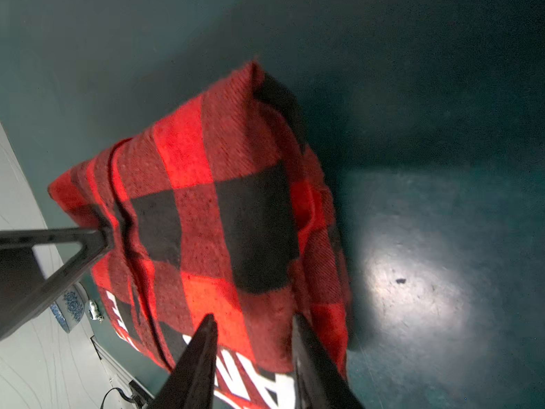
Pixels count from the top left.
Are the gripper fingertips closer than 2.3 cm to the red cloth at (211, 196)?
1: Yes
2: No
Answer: 2
